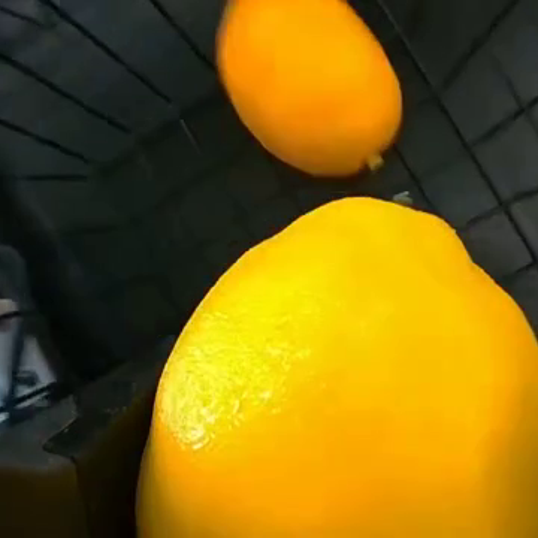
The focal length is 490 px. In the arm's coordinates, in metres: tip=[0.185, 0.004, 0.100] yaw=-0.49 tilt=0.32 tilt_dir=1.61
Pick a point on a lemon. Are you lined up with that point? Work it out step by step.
Lemon: at (357, 390)
Spot straight below the gripper: (324, 359)
Error right in the image ≈ 0.008 m
Error up in the image ≈ 0.006 m, ignoring height (the point only appears below the landing spot because of the viewpoint)
Image right, in the arm's axes = (cos(yaw), sin(yaw)) = (cos(-0.49), sin(-0.49)) = (0.882, -0.471)
Image up, in the arm's axes = (-sin(yaw), cos(yaw)) = (0.471, 0.882)
Move = error right · image right + error up · image up = 0.008 · (0.882, -0.471) + 0.006 · (0.471, 0.882) = (0.010, 0.002) m
Goal = tip + move = (0.185, 0.004) + (0.010, 0.002) = (0.195, 0.006) m
Length of the move = √(0.010² + 0.002²) = 0.010 m
Lined up (within 0.02 m)? 0.010 < 0.02, so yes
